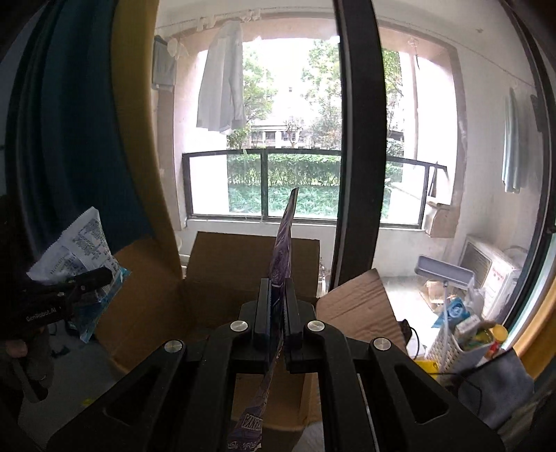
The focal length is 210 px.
### please estimate depth for point x=319, y=313
Answer in metres. Answer in JSON.
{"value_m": 0.32}

### please estimate depth for point x=222, y=168
Answer in metres. Answer in JSON.
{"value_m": 1.83}

### please estimate depth for point x=184, y=104
Answer in metres. Answer in JSON.
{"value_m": 1.60}

